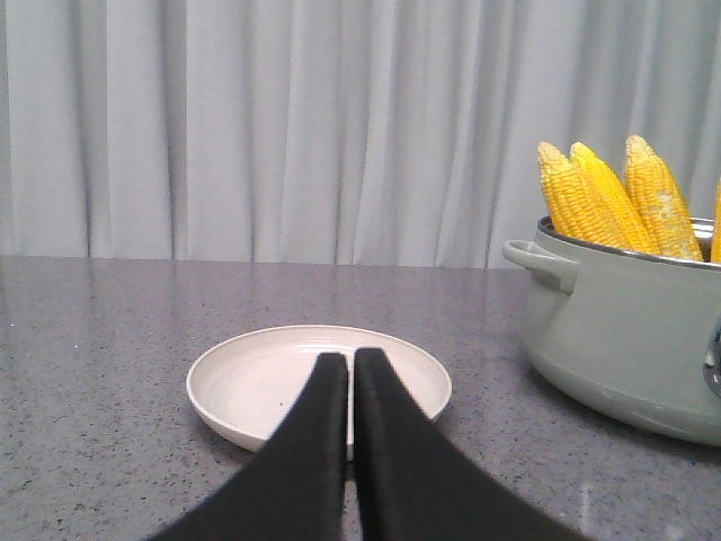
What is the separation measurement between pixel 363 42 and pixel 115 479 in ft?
2.180

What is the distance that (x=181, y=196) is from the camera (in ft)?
2.777

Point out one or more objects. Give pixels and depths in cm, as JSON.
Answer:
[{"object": "corn", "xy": [615, 191], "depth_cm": 52.2}, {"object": "white plate", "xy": [260, 377], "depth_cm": 45.4}]

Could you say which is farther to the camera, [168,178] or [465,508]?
[168,178]

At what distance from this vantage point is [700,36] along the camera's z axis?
84.2cm

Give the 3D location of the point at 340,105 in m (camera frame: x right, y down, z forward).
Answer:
(-0.012, -0.211, 0.834)

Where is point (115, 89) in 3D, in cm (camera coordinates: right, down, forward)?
(-33.1, -22.2, 79.3)

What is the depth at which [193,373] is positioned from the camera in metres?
0.417

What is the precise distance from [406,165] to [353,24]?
0.219m

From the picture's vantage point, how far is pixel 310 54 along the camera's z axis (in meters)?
0.793

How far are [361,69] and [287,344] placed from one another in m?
0.477

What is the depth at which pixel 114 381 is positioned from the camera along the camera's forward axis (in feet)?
1.507

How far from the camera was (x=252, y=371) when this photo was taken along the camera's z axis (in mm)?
459

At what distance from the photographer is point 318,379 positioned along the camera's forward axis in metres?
0.102

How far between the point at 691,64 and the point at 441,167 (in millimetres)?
407

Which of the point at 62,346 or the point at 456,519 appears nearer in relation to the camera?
the point at 456,519

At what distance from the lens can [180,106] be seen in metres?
0.821

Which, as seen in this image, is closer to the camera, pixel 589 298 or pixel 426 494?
pixel 426 494
